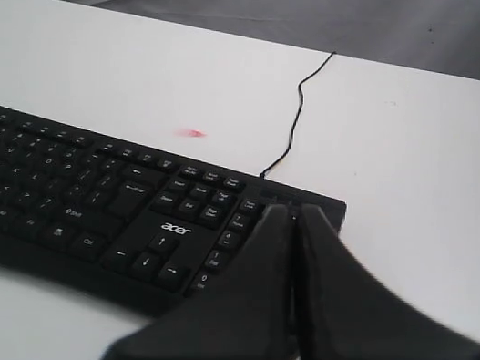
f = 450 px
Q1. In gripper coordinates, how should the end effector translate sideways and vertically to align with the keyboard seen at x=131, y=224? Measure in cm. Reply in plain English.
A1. Move the gripper 11.0 centimetres left and 9.7 centimetres down.

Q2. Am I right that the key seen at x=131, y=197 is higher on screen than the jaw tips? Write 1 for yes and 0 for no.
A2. 1.

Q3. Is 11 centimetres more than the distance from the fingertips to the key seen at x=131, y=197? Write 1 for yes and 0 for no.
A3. 0

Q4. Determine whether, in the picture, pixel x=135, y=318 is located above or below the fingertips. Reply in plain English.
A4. Pixel x=135, y=318 appears below the fingertips in the picture.

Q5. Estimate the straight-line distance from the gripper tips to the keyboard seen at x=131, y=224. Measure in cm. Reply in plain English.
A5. Something like 23.1 centimetres.

